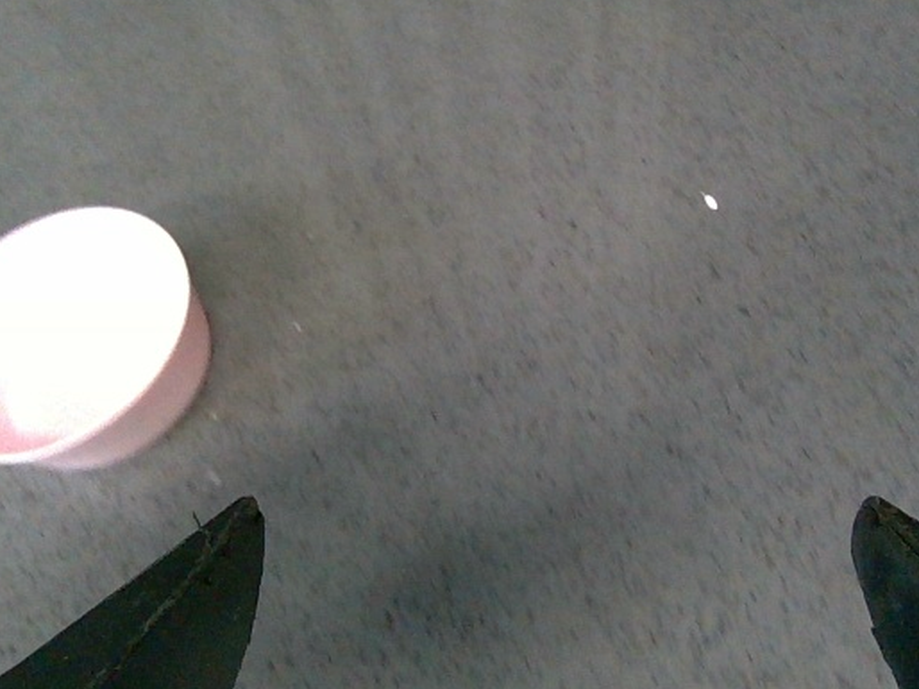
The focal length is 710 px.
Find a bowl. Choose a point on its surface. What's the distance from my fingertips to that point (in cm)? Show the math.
Where the fingertips would meet: at (555, 517), depth ≈ 10.0 cm
Bowl: at (67, 339), depth ≈ 32.2 cm
Ahead = object depth − fingertip depth = 32.2 − 10.0 = 22.2 cm
Right of the fingertips ≈ -20.5 cm
Down from the fingertips ≈ -3.1 cm
Total distance = √(ahead² + right² + down²) = √(22.2² + (-20.5)² + (-3.1)²) = 30.4 cm
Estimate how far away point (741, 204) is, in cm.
33.4
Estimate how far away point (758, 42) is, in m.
0.389
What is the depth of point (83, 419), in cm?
30.9
